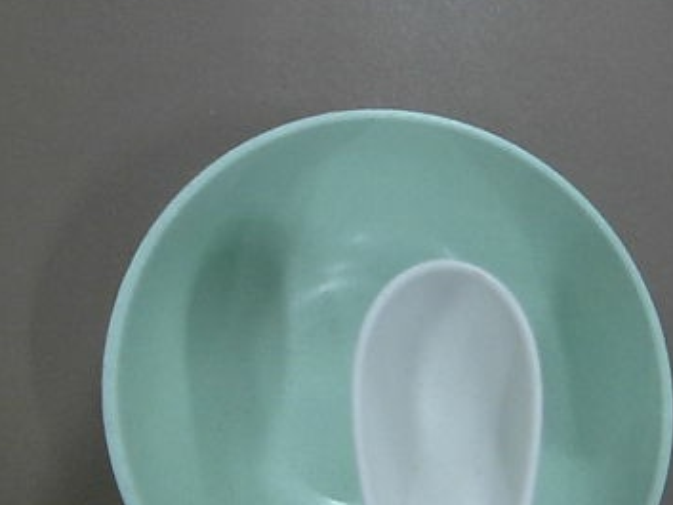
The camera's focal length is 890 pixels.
Question: Which has the lower depth value, the point at (603, 374) or the point at (391, 54)?
Answer: The point at (603, 374).

Question: Would the point at (424, 212) be more than 5 in from the camera in this shot?
Answer: Yes.

Question: How far from the camera would you say the point at (203, 370) is?
Answer: Around 9.2 in.

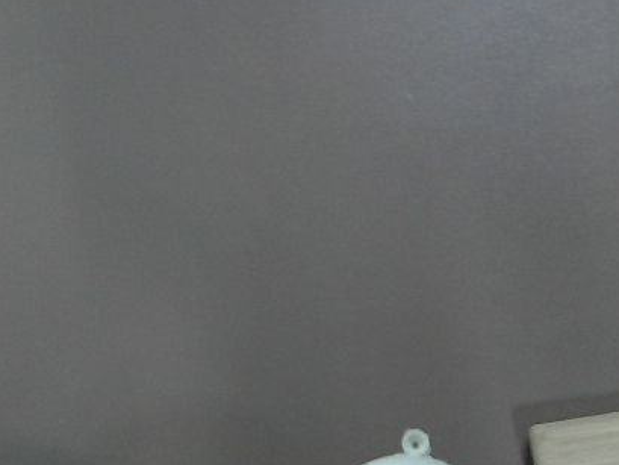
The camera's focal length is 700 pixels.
Question: Would the point at (607, 283) be more than 20 in from the camera in this shot?
Answer: No.

Question: How far from the camera would you say the point at (531, 120) is?
Answer: Around 10.7 in.

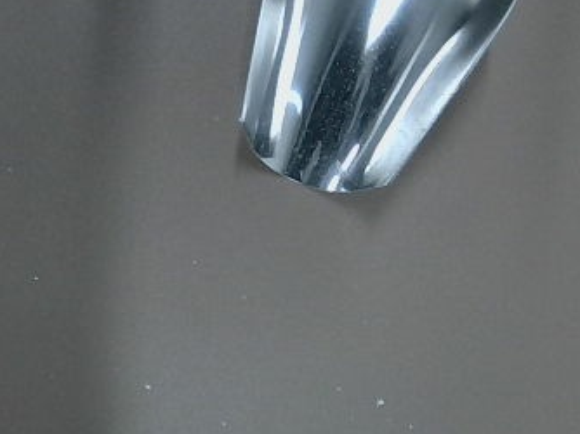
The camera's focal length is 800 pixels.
Question: Would the point at (221, 72) be more than 6 in from the camera in this shot?
Answer: Yes.

Question: How far from the camera would you say the point at (332, 231) is?
Answer: Around 14.2 in.

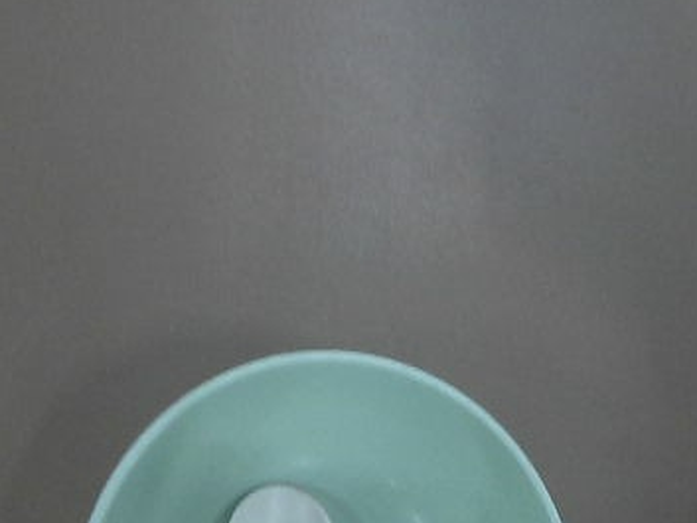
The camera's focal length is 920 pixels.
Question: Would the point at (619, 304) be more than 20 in from the camera in this shot?
Answer: No.

Question: How far from the camera would you say the point at (500, 74) is?
Answer: Around 15.3 in.

